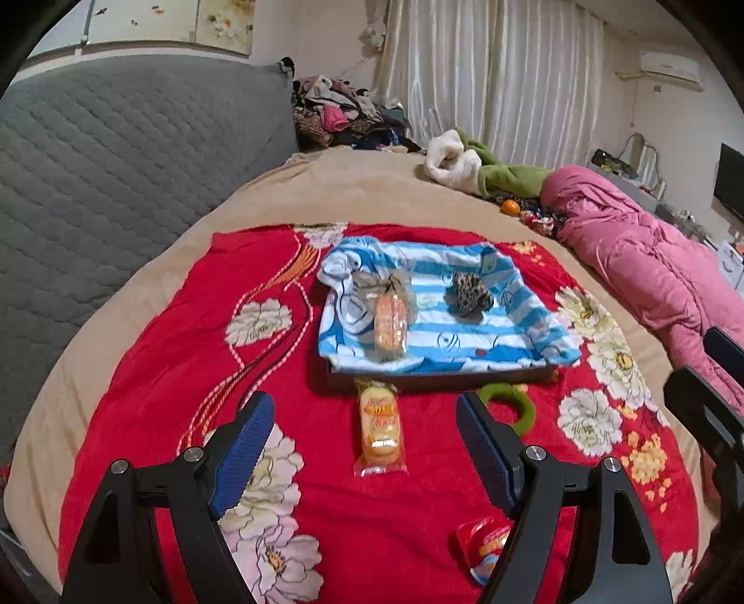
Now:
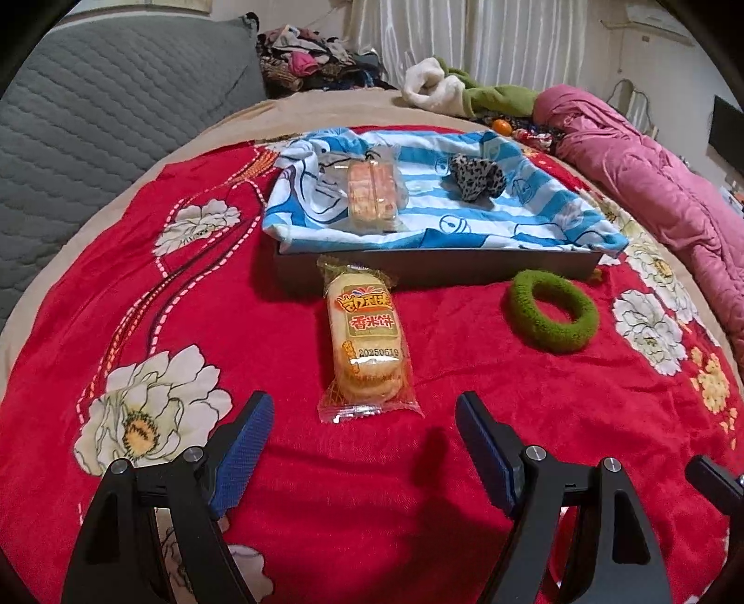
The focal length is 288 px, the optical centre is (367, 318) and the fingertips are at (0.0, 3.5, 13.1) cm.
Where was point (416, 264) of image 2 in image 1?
[414, 381]
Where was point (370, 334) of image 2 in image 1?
[383, 430]
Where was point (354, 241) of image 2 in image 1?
[377, 369]
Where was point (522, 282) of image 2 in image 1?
[483, 395]
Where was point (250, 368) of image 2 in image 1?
[312, 441]
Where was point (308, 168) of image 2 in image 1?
[346, 290]
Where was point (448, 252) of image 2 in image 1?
[435, 376]
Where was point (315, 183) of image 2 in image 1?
[349, 298]
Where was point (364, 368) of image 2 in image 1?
[378, 449]
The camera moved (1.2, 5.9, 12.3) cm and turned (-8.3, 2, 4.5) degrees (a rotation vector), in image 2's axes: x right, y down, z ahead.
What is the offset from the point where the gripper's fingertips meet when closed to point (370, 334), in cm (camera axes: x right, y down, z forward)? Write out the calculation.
In image 1: (383, 430)
Lens distortion: too large to triangulate
Estimated depth ≈ 14.7 cm
Right of the camera = (x - centre x) × depth / focal length = (370 - 367) × 14.7 / 288 = 0.2 cm
Down from the camera = (y - centre y) × depth / focal length = (334 - 318) × 14.7 / 288 = 0.8 cm
Offset = (right, down, depth) - fingertips = (0.2, 0.8, 14.7) - (0.0, 3.5, 13.1) = (0.2, -2.7, 1.6) cm
Between the fingers? no
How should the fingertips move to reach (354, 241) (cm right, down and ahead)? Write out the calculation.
In image 1: (377, 369)
Lens distortion: small
Corrected for the turn = (377, 369) rotated by (8.3, -2, -4.5) degrees = (369, 326)
Shift in y = 326 - 241 = 85 px
Pixels from centre = 326 - 318 = 8 px
Depth = (focal length × move down - pixels from centre × move ahead) / shift = (288 × 5.9 - 8 × 12.3) / 85 = (1699.2 - 98.4) / 85 = 1600.8 / 85 = 18.8 cm
Right of the camera = (x - centre x) × depth / focal length = (354 - 367) × 18.8 / 288 = -0.8 cm
Down from the camera = (y - centre y) × depth / focal length = (241 - 318) × 18.8 / 288 = -5.0 cm
Offset = (right, down, depth) - fingertips = (-0.8, -5.0, 18.8) - (0.0, 3.5, 13.1) = (-0.8, -8.5, 5.7) cm
Between the fingers? no
